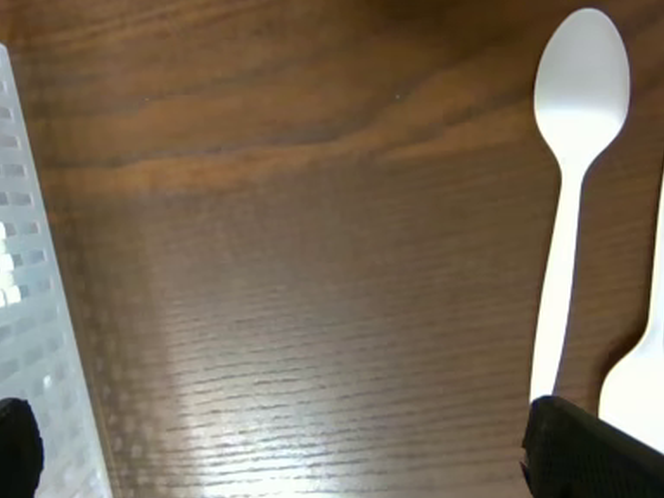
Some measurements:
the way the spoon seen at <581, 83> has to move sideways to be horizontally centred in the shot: left.
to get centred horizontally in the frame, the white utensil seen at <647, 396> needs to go left.
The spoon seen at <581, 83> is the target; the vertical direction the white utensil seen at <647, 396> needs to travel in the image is up.
